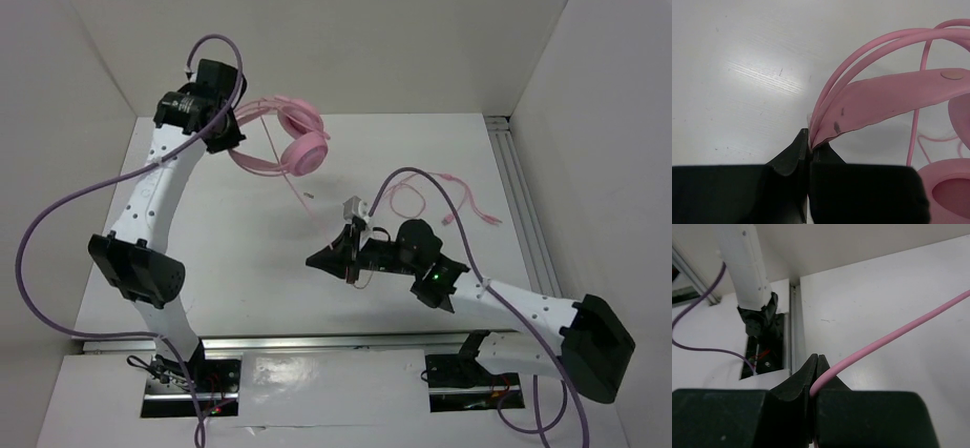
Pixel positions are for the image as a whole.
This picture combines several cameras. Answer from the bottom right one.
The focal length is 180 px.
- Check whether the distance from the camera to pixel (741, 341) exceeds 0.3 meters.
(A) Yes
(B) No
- (A)
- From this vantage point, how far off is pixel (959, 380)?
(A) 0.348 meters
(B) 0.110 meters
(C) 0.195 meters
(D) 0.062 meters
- (A)
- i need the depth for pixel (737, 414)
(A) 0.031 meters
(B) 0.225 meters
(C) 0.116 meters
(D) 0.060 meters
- (A)
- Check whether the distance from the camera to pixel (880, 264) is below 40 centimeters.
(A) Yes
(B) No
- (B)
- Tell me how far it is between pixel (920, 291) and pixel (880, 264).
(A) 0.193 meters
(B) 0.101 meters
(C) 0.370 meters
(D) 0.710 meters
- (A)
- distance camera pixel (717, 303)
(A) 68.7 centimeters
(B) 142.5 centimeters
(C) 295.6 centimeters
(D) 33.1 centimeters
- (A)
